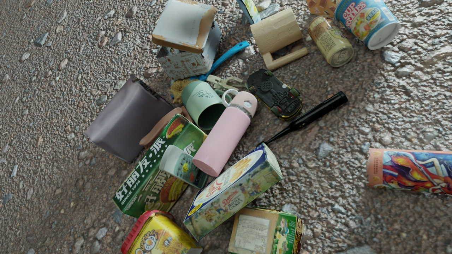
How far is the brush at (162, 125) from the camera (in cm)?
81.6
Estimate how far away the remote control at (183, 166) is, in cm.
69.7
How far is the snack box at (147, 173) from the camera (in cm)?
73.3
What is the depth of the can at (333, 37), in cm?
71.3
